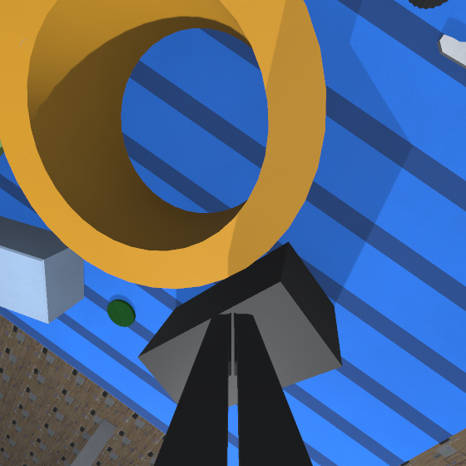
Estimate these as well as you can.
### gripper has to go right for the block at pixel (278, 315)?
Yes

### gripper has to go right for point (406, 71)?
Yes

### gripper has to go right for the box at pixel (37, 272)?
No

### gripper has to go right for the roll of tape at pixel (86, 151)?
No

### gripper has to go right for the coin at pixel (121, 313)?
No

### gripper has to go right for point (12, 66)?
No

